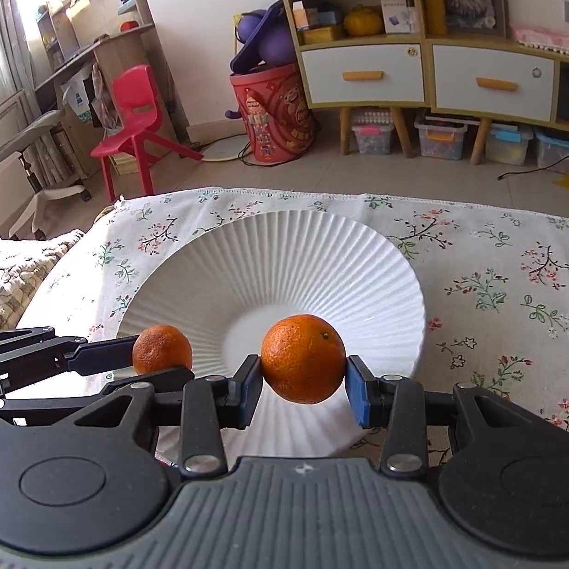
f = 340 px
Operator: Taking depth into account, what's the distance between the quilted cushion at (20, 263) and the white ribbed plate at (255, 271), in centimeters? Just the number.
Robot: 36.1
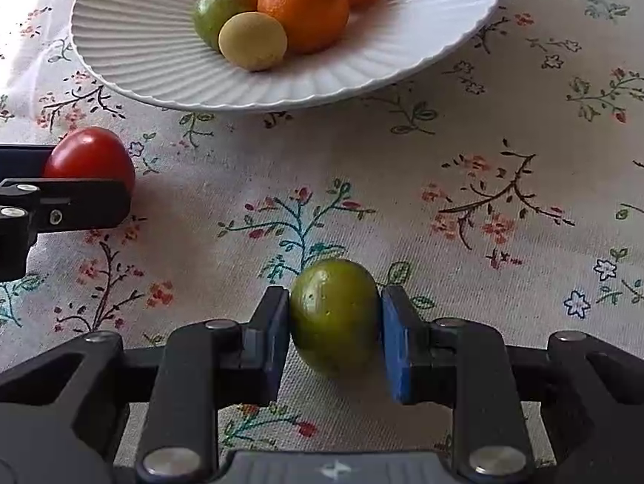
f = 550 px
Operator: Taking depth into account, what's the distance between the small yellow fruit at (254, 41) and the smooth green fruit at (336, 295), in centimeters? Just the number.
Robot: 12.3
